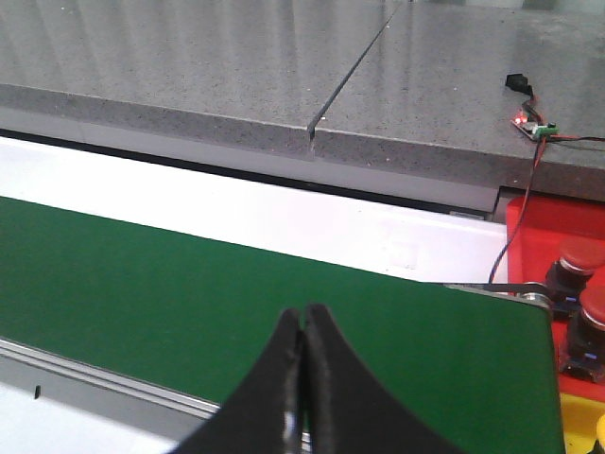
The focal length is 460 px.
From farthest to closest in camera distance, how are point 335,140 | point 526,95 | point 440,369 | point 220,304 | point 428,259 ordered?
point 526,95 > point 335,140 > point 428,259 > point 220,304 > point 440,369

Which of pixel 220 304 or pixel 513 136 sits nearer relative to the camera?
pixel 220 304

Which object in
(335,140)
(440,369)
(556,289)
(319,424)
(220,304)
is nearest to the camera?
(319,424)

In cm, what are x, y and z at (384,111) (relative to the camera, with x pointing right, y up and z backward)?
(10.5, 13.0, -58.1)

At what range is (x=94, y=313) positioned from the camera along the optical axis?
0.367m

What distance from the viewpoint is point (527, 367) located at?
1.045ft

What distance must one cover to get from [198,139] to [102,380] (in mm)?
359

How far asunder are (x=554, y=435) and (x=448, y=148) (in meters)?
0.307

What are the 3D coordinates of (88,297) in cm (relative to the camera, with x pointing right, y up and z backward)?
(-17.2, -6.6, -38.1)

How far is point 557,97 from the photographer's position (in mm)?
606

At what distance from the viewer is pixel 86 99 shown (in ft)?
2.102

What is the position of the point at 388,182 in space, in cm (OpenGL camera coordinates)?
(11.1, 4.2, -57.7)

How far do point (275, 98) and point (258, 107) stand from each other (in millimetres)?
33

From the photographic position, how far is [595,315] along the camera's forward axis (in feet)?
1.145

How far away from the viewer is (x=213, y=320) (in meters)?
0.357

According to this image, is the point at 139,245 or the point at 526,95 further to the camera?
the point at 526,95

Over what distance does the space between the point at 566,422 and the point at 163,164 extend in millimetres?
570

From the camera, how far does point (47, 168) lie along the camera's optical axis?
67.5cm

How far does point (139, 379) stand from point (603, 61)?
770 mm

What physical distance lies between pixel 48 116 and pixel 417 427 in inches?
30.02

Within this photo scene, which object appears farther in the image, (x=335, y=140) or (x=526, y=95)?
(x=526, y=95)

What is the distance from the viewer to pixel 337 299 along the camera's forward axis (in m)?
0.369

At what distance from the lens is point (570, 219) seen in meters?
0.522
